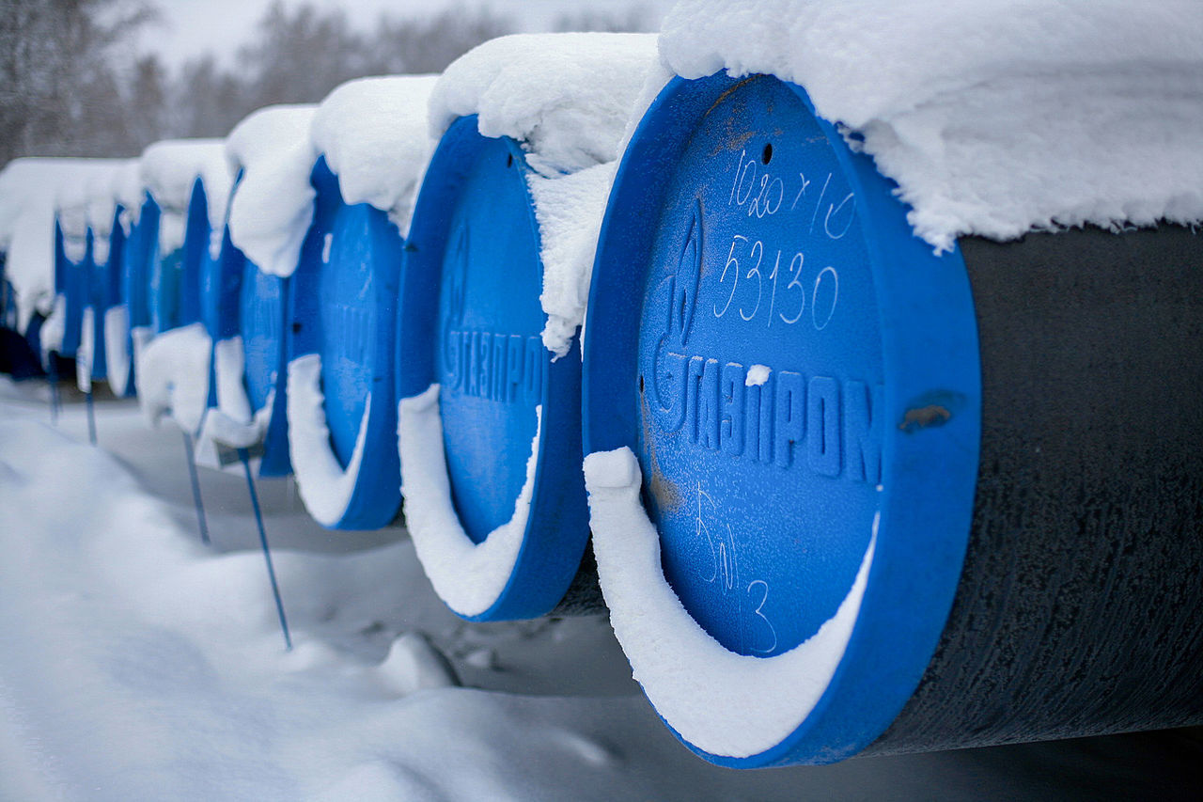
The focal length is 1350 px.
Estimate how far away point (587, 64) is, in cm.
248.4
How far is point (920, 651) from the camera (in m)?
1.728
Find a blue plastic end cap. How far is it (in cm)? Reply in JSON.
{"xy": [786, 391], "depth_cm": 193.6}
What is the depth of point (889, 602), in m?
1.693
